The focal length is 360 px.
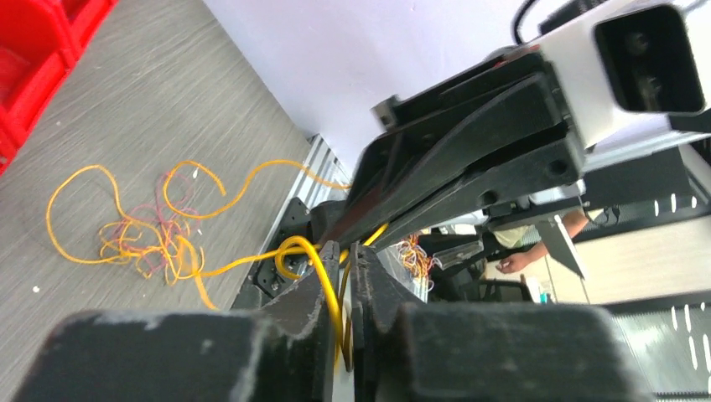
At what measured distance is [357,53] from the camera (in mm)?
698

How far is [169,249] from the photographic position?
44.6 cm

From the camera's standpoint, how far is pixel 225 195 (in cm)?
54.9

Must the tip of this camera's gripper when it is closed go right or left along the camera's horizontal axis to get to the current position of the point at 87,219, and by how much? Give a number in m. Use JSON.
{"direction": "left", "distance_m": 0.278}

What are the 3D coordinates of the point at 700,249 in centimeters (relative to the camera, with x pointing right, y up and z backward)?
(329.4, -45.7, -342.5)

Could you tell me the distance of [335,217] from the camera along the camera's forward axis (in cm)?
53.5

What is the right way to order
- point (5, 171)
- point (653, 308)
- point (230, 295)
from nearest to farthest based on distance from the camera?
point (5, 171), point (230, 295), point (653, 308)

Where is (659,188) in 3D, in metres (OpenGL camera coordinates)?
(0.698, 0.032, -0.823)

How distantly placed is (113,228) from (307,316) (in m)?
0.415

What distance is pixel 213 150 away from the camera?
1.816 feet

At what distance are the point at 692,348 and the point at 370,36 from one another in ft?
13.426

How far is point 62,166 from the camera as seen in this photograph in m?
0.372

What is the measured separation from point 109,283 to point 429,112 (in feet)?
1.223

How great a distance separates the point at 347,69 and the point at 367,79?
45mm

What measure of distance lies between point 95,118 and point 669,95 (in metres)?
0.508

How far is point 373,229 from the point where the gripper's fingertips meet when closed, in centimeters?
2.3

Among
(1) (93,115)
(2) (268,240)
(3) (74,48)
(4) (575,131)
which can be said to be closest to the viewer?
(4) (575,131)

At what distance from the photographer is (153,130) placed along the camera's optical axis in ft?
1.562

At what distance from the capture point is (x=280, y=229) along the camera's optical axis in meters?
0.620

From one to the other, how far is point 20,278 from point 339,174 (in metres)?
0.622

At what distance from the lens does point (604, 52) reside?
0.157m

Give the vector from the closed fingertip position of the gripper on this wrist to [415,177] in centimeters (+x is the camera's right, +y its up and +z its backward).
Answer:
(3.1, 2.9, -1.6)

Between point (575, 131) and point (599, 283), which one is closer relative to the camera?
point (575, 131)

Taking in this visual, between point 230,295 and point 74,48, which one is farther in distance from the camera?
point 230,295

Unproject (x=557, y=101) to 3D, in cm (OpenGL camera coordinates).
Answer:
(8.8, 4.4, -15.6)

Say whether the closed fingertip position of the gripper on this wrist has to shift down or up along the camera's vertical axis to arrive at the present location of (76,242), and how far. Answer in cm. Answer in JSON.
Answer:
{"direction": "down", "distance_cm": 2.3}
